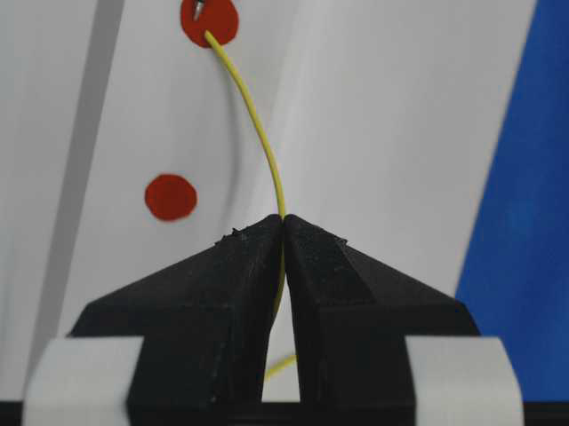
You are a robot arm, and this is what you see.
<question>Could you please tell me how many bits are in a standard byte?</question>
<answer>Eight bits</answer>
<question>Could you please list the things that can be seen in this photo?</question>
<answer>Gripper, yellow cord, white board, red discs, blue surface</answer>
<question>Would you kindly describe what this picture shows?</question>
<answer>A black gripper is positioned over a thin yellow cord on a white board with two red discs, with a blue area along the right side.</answer>
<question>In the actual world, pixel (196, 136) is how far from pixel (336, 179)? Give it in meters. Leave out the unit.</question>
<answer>0.055</answer>
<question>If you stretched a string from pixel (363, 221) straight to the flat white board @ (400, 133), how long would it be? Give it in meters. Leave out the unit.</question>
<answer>0.035</answer>
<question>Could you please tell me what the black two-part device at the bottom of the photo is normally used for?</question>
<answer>Grasping and holding objects</answer>
